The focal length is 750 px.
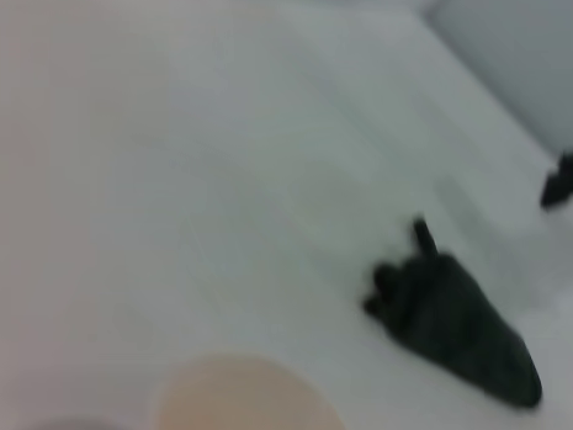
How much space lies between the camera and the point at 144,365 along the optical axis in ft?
1.048

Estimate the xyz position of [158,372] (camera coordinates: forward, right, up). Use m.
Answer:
(0.321, -0.054, -0.067)

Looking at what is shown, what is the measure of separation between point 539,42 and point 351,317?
0.546 m

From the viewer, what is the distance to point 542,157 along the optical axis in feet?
2.849

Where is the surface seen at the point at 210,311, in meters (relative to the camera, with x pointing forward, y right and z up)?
(0.365, -0.037, -0.047)

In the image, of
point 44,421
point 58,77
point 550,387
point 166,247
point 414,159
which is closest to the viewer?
point 44,421

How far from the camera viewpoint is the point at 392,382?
0.413 metres

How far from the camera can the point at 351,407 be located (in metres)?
0.378

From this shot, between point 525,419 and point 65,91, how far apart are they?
1.103 feet

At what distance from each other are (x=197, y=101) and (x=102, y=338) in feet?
0.706

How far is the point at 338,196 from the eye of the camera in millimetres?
518

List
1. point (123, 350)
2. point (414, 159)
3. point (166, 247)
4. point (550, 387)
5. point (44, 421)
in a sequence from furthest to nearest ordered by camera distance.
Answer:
point (414, 159), point (550, 387), point (166, 247), point (123, 350), point (44, 421)

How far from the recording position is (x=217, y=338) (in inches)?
14.00

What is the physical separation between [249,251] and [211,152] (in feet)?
0.254

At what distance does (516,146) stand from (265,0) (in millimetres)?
361

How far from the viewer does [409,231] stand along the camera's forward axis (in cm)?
54.6

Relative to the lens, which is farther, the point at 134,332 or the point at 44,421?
the point at 134,332

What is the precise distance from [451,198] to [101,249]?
36.2cm

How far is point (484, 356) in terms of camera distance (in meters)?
0.444

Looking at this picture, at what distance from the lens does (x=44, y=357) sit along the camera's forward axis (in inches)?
11.58

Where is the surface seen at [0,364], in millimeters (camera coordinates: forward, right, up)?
(281, -104, -55)

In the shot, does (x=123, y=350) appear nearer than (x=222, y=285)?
Yes
